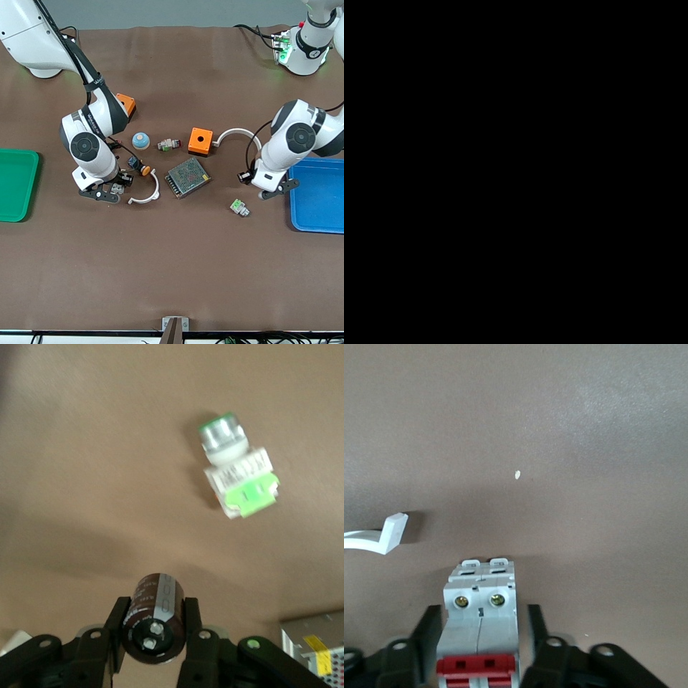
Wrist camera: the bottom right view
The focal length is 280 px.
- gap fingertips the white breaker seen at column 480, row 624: 3.3 centimeters
